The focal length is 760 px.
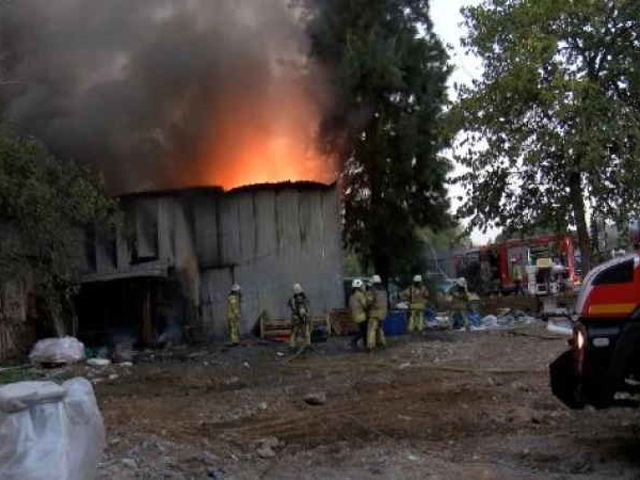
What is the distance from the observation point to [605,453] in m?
5.47

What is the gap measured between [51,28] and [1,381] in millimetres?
10164

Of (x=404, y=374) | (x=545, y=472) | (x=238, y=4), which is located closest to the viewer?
(x=545, y=472)

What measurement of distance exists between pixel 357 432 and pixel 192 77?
1430 cm

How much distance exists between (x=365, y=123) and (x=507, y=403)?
13.8 metres

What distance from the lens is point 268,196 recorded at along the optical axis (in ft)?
60.6

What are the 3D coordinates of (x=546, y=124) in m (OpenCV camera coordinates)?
(4.44, -2.27, 14.93)

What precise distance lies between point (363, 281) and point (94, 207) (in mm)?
5410

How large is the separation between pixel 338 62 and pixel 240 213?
15.6 ft

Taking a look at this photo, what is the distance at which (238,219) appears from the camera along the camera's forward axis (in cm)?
1832

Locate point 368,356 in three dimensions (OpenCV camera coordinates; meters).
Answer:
(0.83, 2.01, 13.06)

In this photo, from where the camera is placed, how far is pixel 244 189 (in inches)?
723

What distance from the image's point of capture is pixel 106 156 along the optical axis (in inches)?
748

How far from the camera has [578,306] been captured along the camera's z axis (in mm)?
5070

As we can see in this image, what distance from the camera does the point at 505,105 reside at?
15287 millimetres

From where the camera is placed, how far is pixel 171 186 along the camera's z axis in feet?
63.5

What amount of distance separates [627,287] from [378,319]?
31.0 ft

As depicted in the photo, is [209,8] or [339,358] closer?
[339,358]

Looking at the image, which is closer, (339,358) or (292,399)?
(292,399)

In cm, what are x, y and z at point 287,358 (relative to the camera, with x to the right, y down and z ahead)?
(-58, 210, 1341)

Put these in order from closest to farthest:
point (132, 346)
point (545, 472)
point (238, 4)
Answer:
point (545, 472) → point (132, 346) → point (238, 4)

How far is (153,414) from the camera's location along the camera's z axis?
304 inches

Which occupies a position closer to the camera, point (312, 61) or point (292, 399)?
point (292, 399)
